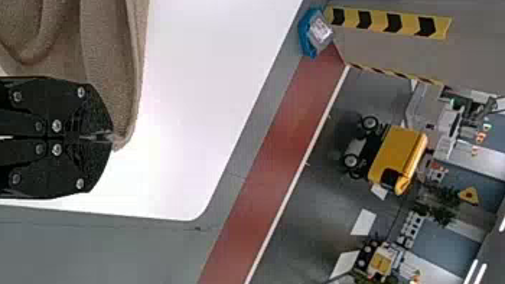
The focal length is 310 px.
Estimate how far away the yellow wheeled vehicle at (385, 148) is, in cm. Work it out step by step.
Actual size ≈ 72.4 cm
Edge pixels: (373, 182), (395, 125)
Apparent size = √((395 − 373)² + (182 − 125)²) = 61 px
Depth = focal length × actual size / apparent size = 310 × 72.4 / 61 = 367.9 cm
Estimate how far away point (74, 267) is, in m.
1.430
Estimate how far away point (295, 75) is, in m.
2.335
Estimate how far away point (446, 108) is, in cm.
672.9
